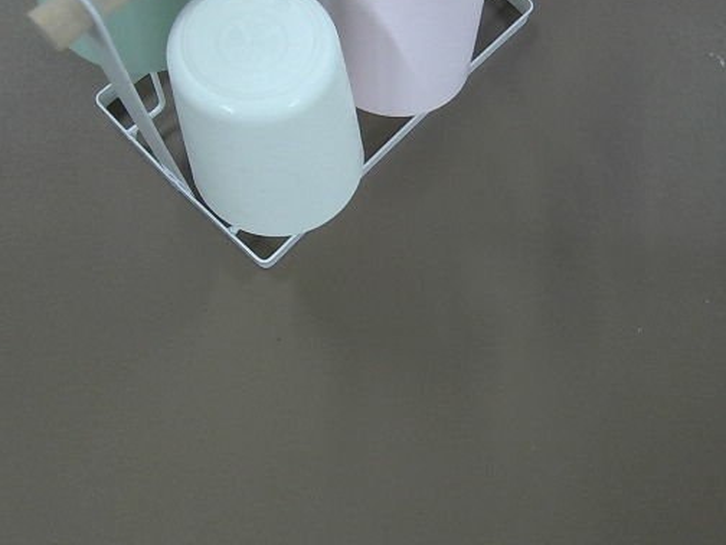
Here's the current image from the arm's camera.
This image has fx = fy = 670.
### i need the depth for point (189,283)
14.2 in

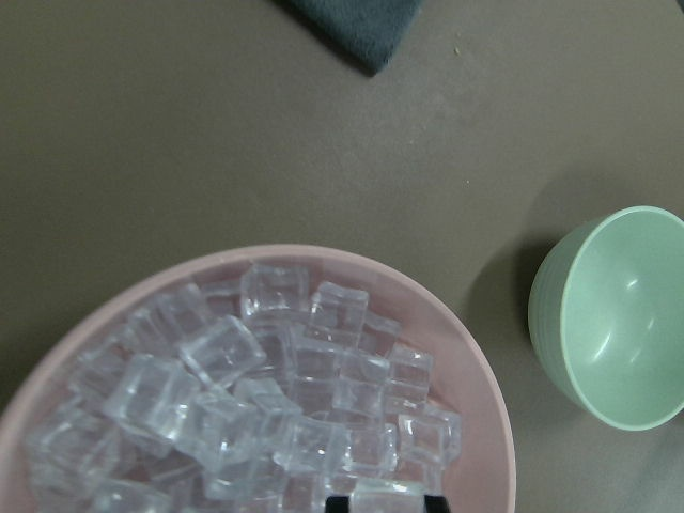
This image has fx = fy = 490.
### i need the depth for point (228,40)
10.3 in

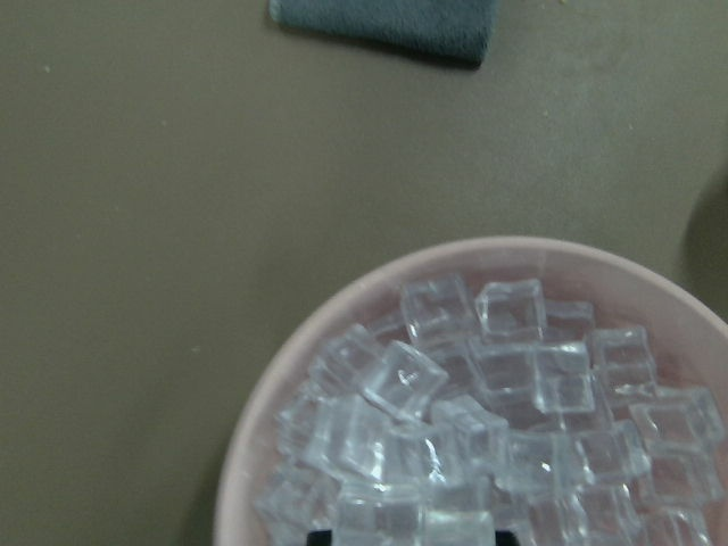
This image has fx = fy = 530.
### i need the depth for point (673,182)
11.2 in

